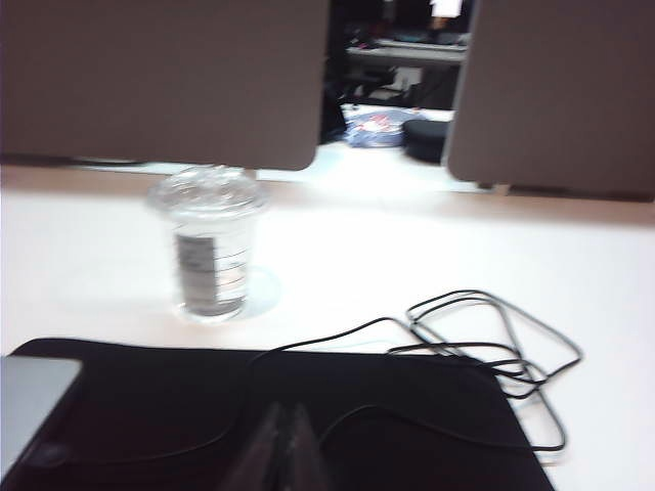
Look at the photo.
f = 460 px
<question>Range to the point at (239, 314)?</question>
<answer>41.2 centimetres.</answer>
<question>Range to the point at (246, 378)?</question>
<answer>33.1 centimetres.</answer>
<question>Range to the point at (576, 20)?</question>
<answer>63.2 centimetres.</answer>
